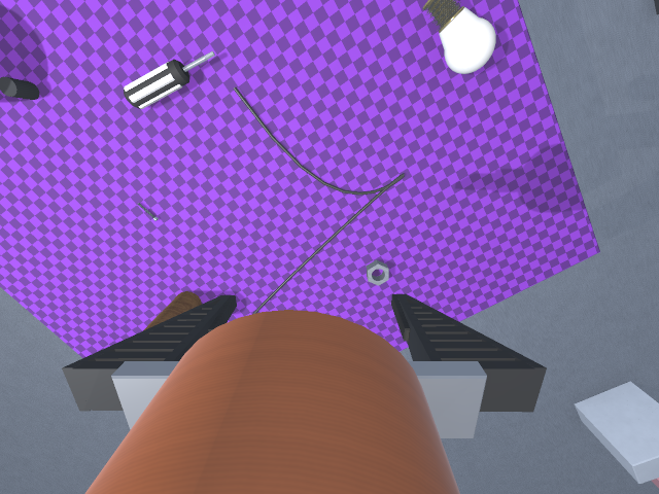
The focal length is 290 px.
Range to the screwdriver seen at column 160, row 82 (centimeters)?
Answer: 27.0 cm.
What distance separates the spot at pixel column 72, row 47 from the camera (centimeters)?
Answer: 27.9 cm.
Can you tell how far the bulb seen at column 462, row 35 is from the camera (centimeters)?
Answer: 24.7 cm.
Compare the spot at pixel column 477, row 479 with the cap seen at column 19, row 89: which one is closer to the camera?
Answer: The cap seen at column 19, row 89.
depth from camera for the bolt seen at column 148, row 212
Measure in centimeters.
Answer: 33.2 cm.
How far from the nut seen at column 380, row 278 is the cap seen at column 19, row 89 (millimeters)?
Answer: 415 mm.
